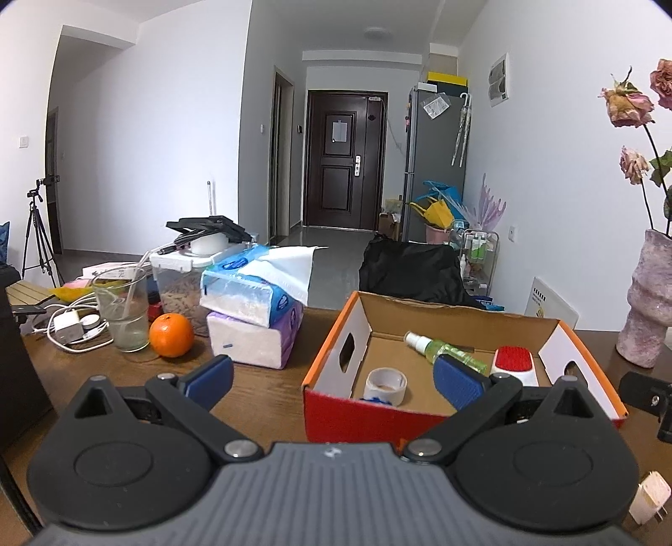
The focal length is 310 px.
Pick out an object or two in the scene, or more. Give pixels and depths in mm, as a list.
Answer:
- worktop (261, 390): 344 mm
- white charger (67, 328): 357 mm

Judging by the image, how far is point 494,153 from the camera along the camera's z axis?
6.210 feet

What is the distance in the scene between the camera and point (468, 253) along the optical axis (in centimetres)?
182.4

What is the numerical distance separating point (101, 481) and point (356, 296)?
1.345ft

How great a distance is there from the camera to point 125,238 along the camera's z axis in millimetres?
2806

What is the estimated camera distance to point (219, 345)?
381 mm

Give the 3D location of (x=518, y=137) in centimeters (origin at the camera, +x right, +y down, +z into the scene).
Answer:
(109.2, -84.5, 148.5)

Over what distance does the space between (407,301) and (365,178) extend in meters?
4.307

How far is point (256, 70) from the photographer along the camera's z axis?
7.823 feet

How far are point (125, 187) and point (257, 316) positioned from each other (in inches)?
125.97

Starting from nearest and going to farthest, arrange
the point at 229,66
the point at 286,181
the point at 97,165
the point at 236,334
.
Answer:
the point at 236,334, the point at 229,66, the point at 97,165, the point at 286,181

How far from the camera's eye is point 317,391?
26.6 centimetres

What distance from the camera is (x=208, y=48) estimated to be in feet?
6.766

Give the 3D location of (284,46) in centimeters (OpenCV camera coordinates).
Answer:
(-58.7, -277.3, 294.3)

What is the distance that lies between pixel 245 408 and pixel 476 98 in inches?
114.77

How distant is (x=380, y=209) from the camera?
179.15 inches

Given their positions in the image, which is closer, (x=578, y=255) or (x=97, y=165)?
(x=578, y=255)

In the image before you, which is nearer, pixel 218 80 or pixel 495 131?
pixel 495 131
